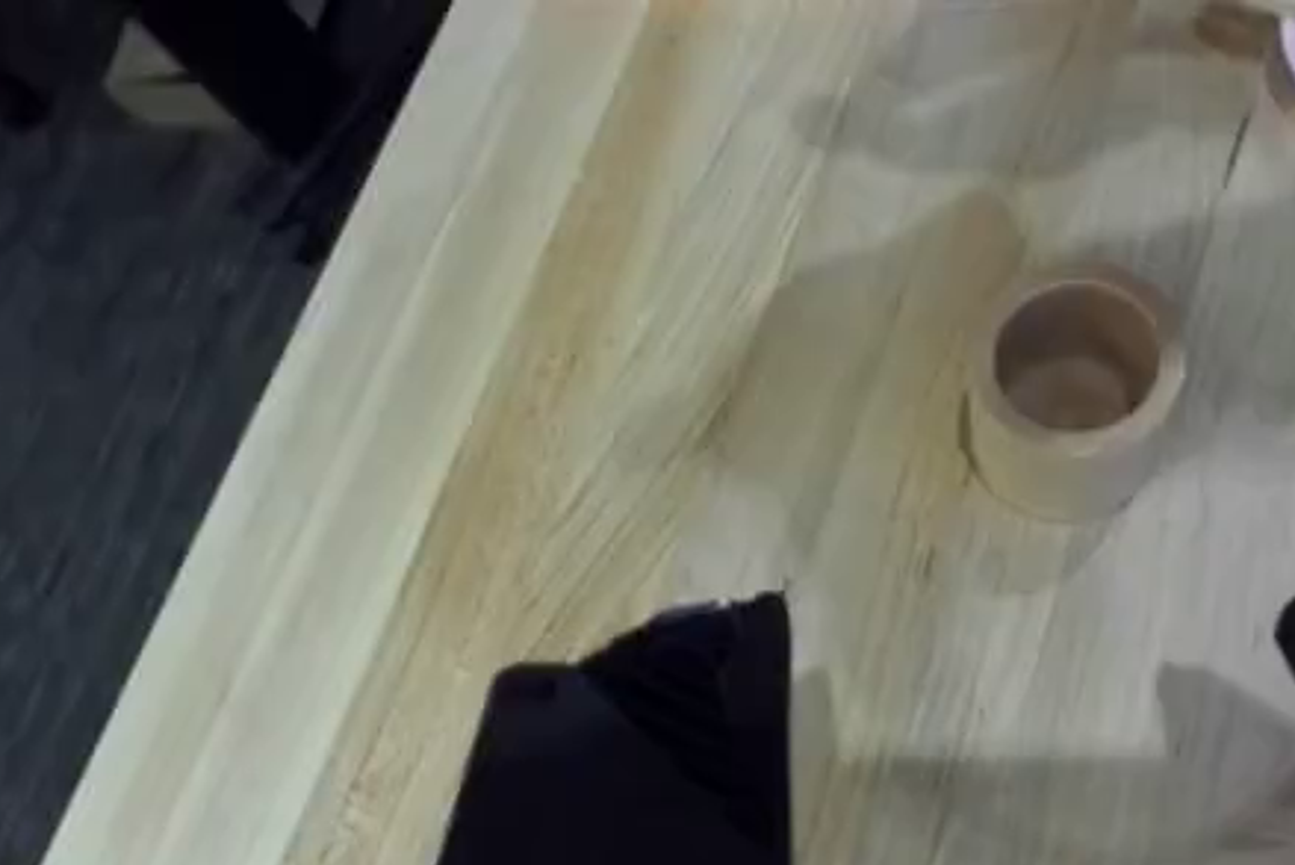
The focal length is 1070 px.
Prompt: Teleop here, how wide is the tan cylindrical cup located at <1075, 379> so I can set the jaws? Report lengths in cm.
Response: 5.3

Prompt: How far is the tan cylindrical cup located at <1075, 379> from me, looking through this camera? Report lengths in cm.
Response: 33.3

